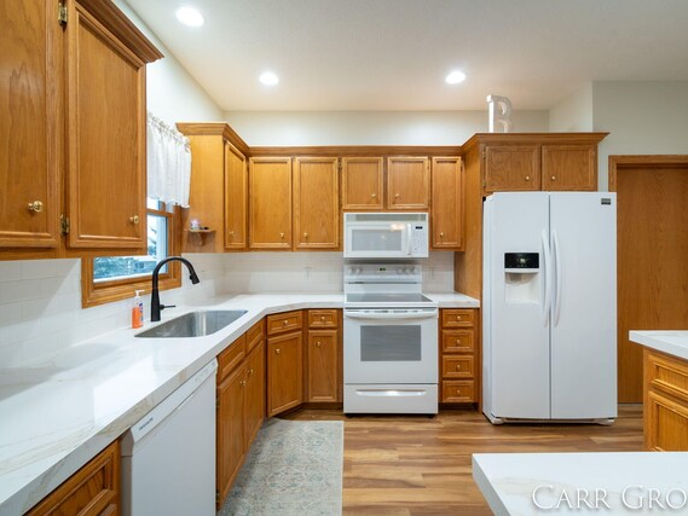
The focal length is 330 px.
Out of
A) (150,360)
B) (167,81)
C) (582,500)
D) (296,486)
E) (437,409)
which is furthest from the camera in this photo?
(437,409)

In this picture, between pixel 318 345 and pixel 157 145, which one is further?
pixel 318 345

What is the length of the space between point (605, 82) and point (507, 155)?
1090 mm

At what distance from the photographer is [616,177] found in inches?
111

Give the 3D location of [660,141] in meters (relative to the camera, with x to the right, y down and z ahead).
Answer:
(2.72, -0.99, 2.82)

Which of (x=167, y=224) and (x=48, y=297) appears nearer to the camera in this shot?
(x=48, y=297)

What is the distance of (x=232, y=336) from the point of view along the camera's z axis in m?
1.75

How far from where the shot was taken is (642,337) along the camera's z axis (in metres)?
1.59

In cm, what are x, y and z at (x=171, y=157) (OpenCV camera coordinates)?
(-114, -66, 221)

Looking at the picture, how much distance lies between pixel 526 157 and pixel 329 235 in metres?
1.82

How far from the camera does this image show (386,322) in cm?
275

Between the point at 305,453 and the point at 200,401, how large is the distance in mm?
1205

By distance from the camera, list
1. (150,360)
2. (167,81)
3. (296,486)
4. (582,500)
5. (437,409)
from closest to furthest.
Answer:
(582,500)
(150,360)
(296,486)
(167,81)
(437,409)

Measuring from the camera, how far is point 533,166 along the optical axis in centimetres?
276

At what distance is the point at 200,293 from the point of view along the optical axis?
283 centimetres

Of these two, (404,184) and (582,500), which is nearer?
(582,500)

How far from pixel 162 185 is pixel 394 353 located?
6.95ft

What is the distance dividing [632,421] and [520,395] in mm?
1005

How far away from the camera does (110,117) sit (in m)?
1.25

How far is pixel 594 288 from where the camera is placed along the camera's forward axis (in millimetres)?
2510

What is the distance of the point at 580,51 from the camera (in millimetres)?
2364

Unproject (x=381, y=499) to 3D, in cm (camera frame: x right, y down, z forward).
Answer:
(21, 135, 185)

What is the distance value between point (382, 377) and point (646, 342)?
1.74m
